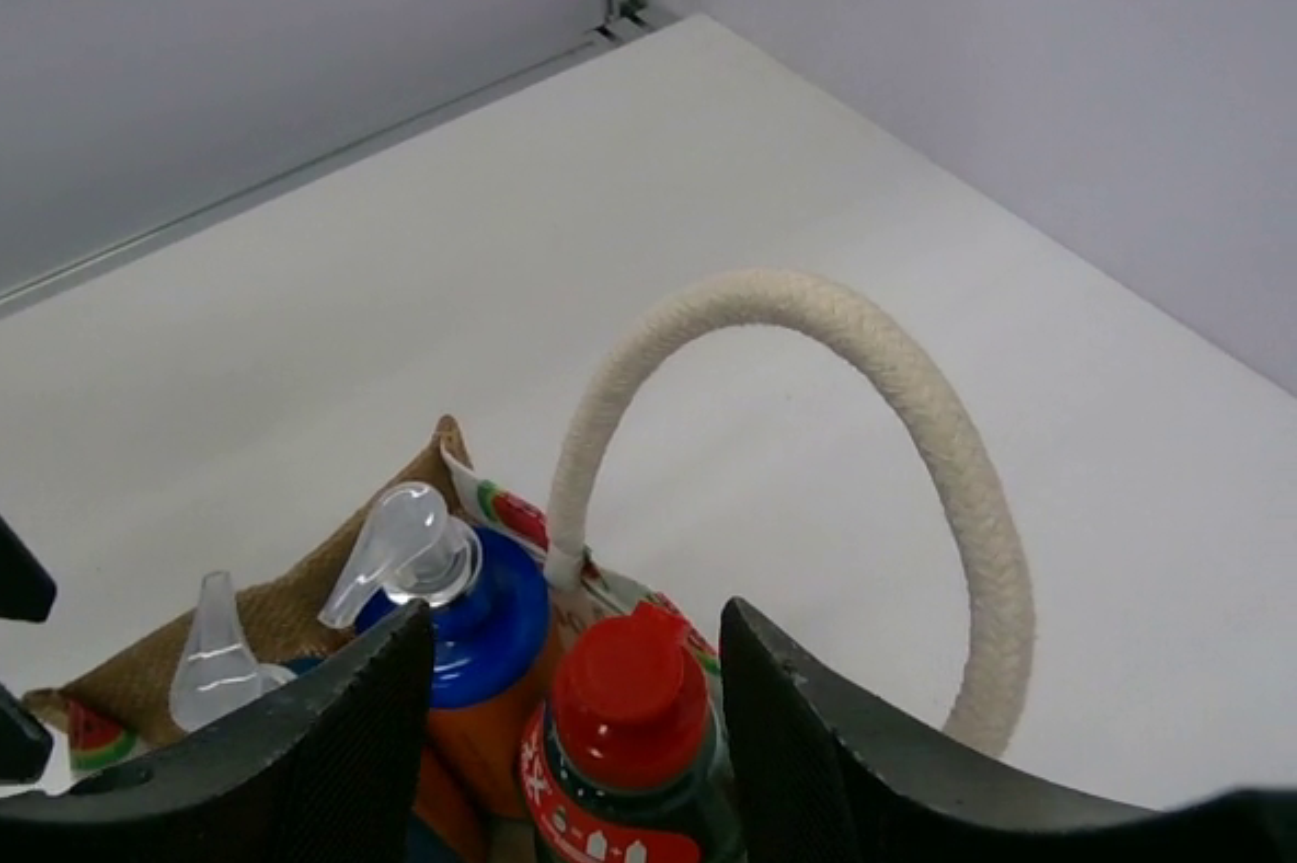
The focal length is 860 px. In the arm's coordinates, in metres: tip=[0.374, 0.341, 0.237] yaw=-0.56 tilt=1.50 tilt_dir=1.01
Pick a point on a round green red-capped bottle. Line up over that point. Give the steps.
Round green red-capped bottle: at (627, 815)
Spot straight below the gripper: (577, 644)
Offset right in the picture ≈ 0.008 m
Offset up in the picture ≈ -0.022 m
Picture right, in the arm's axes = (cos(yaw), sin(yaw)) = (cos(-0.56), sin(-0.56)) = (0.847, -0.531)
Picture up, in the arm's axes = (-sin(yaw), cos(yaw)) = (0.531, 0.847)
Move = offset right * picture right + offset up * picture up = 0.008 * (0.847, -0.531) + (-0.022) * (0.531, 0.847) = (-0.005, -0.023) m
New position = tip + move = (0.374, 0.341) + (-0.005, -0.023) = (0.369, 0.318) m
Length of the move = sqrt((-0.005)^2 + (-0.023)^2) = 0.024 m
Lined up to begin with (within 0.02 m)? 0.024 >= 0.02, so no
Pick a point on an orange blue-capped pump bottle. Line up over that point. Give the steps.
Orange blue-capped pump bottle: at (469, 664)
Spot straight below the gripper: (577, 644)
Offset right in the picture ≈ -0.033 m
Offset up in the picture ≈ 0.029 m (measured in the arm's xy plane; from this camera angle, the point appears below the landing spot)
Picture right, in the arm's axes = (cos(yaw), sin(yaw)) = (cos(-0.56), sin(-0.56)) = (0.847, -0.531)
Picture up, in the arm's axes = (-sin(yaw), cos(yaw)) = (0.531, 0.847)
Move = offset right * picture right + offset up * picture up = -0.033 * (0.847, -0.531) + 0.029 * (0.531, 0.847) = (-0.013, 0.042) m
New position = tip + move = (0.374, 0.341) + (-0.013, 0.042) = (0.361, 0.383) m
Length of the move = sqrt((-0.013)^2 + 0.042^2) = 0.044 m
Lined up to begin with (within 0.02 m)? 0.044 >= 0.02, so no
